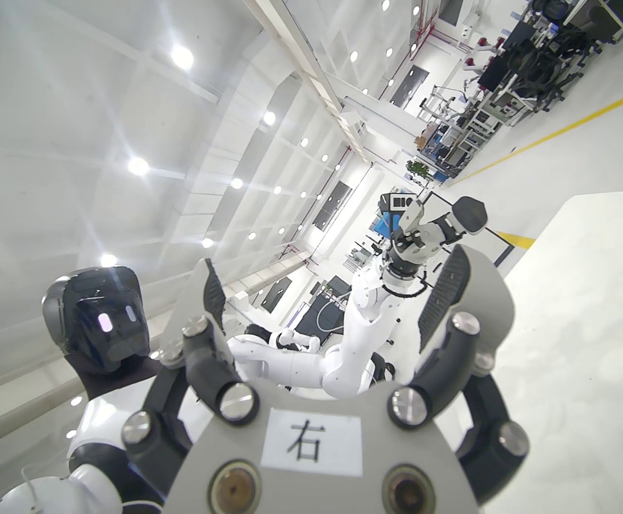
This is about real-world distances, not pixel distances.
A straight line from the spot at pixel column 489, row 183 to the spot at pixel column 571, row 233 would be four hundred eleven centimetres long.
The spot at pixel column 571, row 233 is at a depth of fifty-two centimetres.
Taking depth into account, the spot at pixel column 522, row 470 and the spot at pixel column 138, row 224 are five hundred thirty-one centimetres apart.
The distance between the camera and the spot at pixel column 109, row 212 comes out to three hundred sixty-four centimetres.
